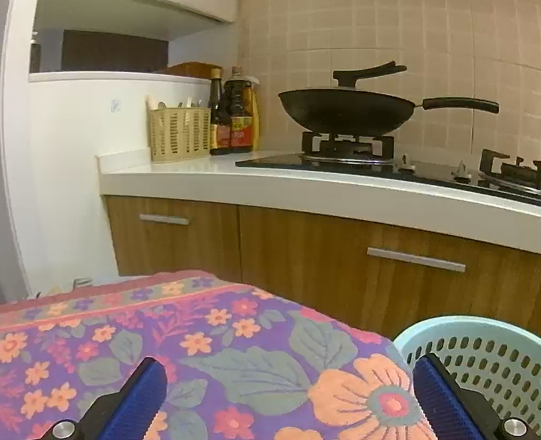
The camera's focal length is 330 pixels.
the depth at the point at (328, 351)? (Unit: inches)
The depth at the point at (328, 351) is 10.0 inches.
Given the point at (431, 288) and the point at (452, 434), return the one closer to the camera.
Out of the point at (431, 288) and the point at (452, 434), closest to the camera is the point at (452, 434).
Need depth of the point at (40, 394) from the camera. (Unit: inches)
The distance from the camera to the point at (40, 394) is 7.7 inches.
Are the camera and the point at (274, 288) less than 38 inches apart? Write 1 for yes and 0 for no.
1
